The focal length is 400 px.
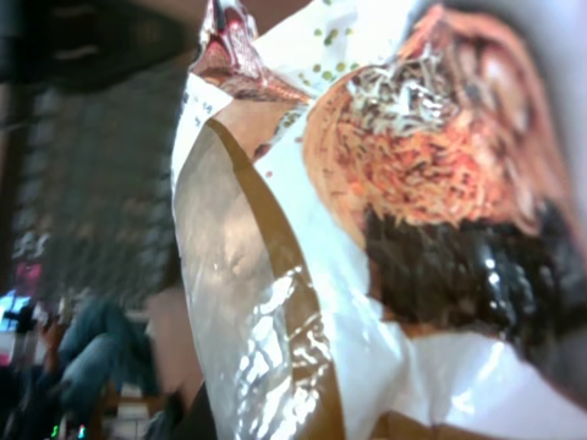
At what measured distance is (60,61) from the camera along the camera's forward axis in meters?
0.202

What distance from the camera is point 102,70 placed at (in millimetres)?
212

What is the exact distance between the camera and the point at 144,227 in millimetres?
553

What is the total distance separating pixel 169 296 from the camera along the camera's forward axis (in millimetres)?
668

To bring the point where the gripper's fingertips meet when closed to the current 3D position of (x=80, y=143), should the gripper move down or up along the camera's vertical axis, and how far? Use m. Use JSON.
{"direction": "up", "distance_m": 0.128}

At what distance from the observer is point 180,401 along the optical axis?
536 mm

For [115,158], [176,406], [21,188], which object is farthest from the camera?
[176,406]

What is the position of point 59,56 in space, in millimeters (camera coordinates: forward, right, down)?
(201, -124, -86)

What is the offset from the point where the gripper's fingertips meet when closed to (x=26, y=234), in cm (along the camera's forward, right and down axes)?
(36.8, -32.1, -1.7)

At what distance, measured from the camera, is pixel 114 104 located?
1.540ft

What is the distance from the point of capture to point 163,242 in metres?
0.577

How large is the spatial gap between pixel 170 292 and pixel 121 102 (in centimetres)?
33.0

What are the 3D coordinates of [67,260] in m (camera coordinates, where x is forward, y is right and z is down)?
(0.509, -0.301, 0.055)

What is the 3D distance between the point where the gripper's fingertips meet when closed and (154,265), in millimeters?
532

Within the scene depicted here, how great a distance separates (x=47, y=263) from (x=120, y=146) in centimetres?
18.0

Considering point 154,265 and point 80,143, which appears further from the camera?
point 154,265

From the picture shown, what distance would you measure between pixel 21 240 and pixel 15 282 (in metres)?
0.060

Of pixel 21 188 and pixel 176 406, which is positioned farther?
pixel 176 406

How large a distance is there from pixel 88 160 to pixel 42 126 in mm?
63

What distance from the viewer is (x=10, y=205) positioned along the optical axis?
44.4 cm

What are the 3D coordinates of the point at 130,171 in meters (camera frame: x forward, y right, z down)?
(0.510, -0.216, -0.064)

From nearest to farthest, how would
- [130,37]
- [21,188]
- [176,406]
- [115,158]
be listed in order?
[130,37] → [21,188] → [115,158] → [176,406]

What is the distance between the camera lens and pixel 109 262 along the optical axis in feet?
1.787

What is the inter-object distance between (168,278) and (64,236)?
0.546 ft

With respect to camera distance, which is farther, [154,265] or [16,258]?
[154,265]

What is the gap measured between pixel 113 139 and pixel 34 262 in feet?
0.609
